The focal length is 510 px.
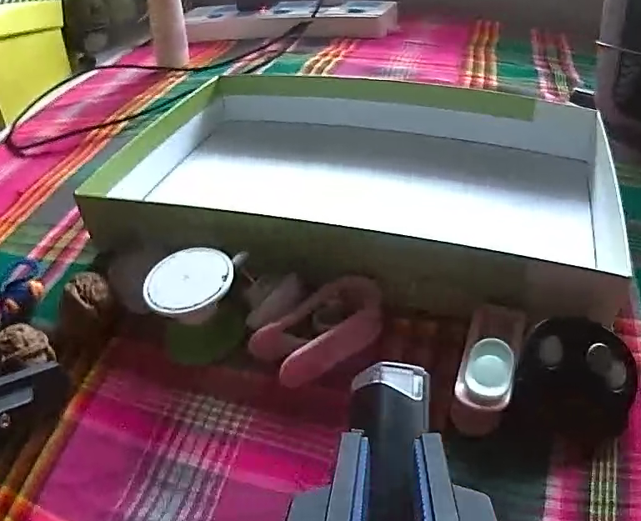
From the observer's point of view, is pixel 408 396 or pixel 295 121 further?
pixel 295 121

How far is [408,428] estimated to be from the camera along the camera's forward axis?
0.120m

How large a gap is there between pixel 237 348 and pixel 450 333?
0.081m

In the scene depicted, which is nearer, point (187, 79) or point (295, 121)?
point (295, 121)

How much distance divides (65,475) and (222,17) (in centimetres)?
50.6

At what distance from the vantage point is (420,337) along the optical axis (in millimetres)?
187

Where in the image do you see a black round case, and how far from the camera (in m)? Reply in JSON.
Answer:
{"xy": [577, 371], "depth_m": 0.146}

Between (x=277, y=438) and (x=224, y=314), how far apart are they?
54 mm

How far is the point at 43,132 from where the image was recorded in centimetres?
39.3

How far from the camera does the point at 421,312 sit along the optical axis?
0.196 metres

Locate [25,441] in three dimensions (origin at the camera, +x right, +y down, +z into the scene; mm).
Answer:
(-118, 65, 167)

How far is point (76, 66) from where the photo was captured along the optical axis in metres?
0.549

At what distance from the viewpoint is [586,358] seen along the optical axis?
0.147 meters

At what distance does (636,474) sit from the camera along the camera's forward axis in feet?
0.434

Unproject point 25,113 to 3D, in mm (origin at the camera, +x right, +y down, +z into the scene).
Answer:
(-302, -155, 446)

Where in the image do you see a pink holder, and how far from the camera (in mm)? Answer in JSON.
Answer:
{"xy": [485, 375], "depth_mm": 147}

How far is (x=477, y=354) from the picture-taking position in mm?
153

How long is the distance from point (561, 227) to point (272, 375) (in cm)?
15.1

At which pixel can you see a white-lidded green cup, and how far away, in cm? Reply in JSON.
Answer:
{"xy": [191, 296], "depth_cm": 17.2}

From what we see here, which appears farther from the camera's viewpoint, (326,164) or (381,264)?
(326,164)
